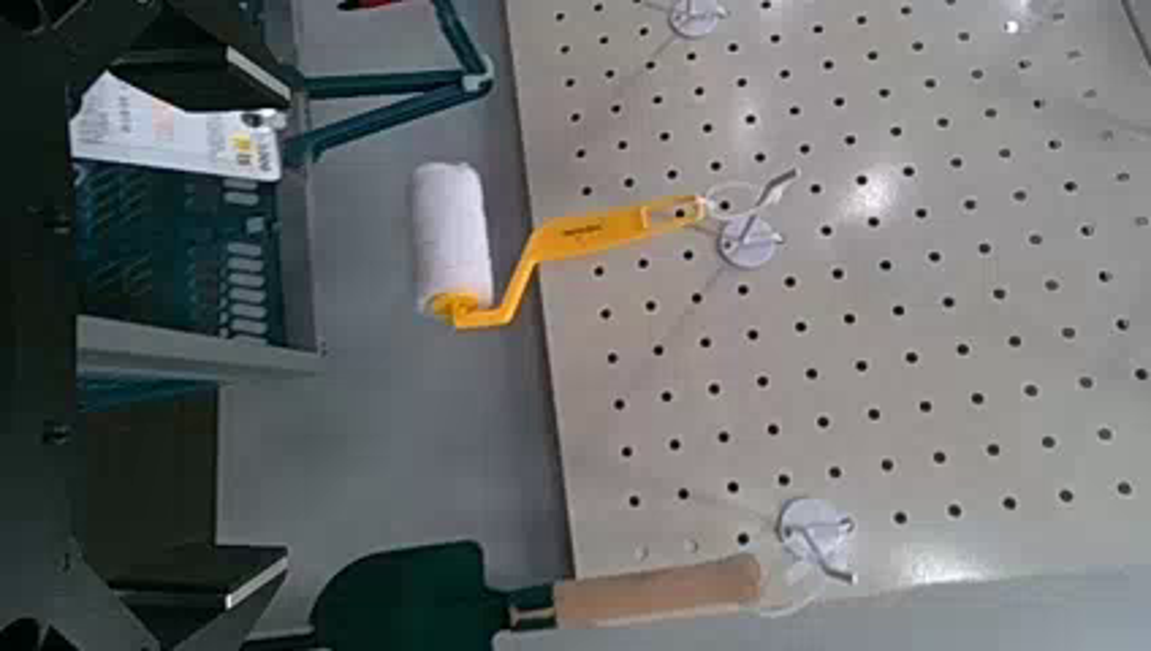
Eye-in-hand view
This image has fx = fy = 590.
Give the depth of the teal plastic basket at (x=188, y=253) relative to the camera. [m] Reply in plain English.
About 0.329 m.

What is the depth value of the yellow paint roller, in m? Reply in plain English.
The yellow paint roller sits about 0.296 m away.

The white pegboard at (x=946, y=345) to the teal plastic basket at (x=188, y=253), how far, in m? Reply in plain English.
Best guess: 0.438 m.

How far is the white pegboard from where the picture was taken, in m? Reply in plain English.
The camera is 0.341 m from the white pegboard.

